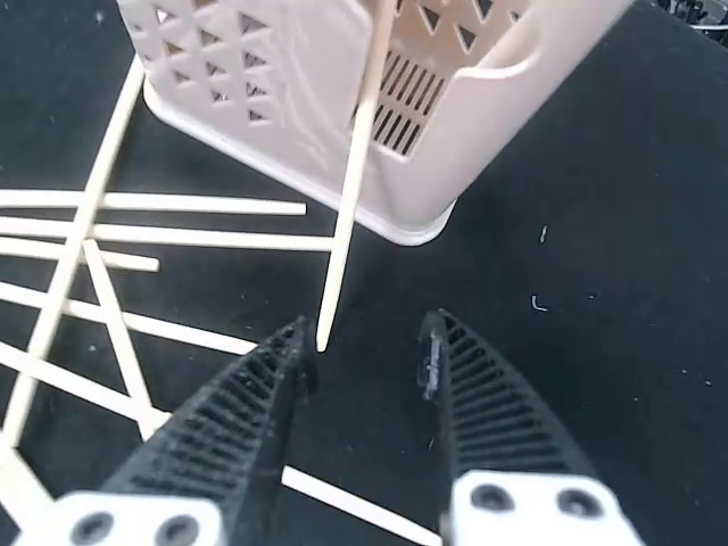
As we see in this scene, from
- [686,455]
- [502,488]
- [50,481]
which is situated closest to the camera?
[502,488]

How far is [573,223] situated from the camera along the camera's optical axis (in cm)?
24.7

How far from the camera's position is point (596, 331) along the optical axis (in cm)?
23.3

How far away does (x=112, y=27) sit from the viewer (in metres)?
0.238

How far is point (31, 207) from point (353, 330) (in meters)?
0.138

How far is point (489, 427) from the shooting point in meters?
0.094

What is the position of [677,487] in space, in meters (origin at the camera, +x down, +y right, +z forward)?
(0.094, 0.135, 0.218)

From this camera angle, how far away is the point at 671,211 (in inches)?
10.18

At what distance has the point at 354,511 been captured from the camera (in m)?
0.194

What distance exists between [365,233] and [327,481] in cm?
10.2

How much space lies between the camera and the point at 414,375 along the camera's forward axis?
0.699 ft

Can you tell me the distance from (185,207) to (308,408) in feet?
0.321

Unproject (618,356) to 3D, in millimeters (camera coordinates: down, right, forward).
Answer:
(40, 116, 231)

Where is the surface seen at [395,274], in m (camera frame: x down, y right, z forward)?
(0.004, 0.016, 0.225)

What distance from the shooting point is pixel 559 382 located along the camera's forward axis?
0.731 ft

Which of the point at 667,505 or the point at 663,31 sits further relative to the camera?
the point at 663,31

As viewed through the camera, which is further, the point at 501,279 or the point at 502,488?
the point at 501,279

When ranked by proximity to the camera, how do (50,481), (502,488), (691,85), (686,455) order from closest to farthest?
(502,488) < (50,481) < (686,455) < (691,85)

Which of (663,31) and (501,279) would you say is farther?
(663,31)

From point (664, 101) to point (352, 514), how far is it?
10.30 inches

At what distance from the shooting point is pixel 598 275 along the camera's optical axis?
0.241 meters

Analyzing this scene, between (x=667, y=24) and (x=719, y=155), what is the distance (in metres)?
0.084

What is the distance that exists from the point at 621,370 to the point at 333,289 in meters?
0.135
